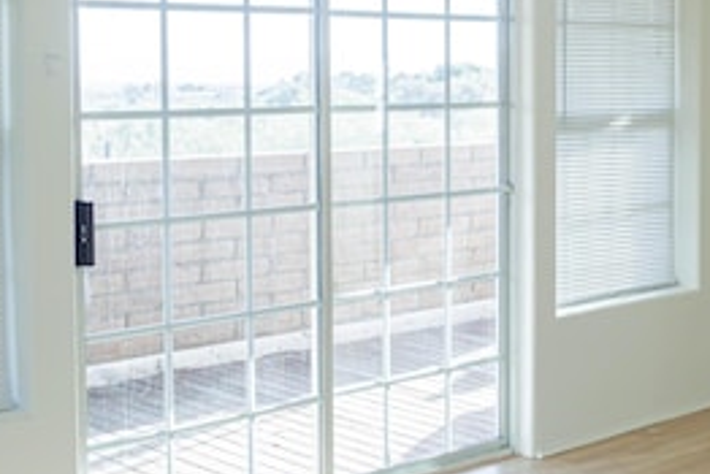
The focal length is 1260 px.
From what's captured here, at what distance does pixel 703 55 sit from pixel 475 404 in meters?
1.84

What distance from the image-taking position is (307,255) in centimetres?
437

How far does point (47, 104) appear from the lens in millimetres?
3629

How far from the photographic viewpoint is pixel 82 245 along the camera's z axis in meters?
3.79

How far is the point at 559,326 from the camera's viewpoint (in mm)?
4984

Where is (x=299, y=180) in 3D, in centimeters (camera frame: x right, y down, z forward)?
(-18, -20, 432)

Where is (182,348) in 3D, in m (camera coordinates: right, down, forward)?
(-0.53, 0.34, 4.11)

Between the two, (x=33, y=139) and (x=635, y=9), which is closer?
(x=33, y=139)

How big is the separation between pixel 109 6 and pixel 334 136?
3.05 feet

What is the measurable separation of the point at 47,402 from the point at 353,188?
51.3 inches

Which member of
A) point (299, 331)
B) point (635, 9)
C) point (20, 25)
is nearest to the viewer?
point (20, 25)

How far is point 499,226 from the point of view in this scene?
4.92 m

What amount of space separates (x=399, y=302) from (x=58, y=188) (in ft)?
4.78

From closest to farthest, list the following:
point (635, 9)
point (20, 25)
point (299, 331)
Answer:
point (20, 25), point (299, 331), point (635, 9)

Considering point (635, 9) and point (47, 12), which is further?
point (635, 9)

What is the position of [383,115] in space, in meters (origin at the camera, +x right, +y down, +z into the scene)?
(0.10, -0.44, 4.53)

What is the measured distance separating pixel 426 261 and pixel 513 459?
2.87ft

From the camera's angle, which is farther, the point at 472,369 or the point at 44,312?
the point at 472,369

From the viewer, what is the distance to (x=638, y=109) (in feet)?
17.4

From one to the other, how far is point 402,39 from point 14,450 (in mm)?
1902

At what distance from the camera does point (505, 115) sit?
4.88 m

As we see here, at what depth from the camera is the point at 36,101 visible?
142 inches

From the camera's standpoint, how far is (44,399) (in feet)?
12.2
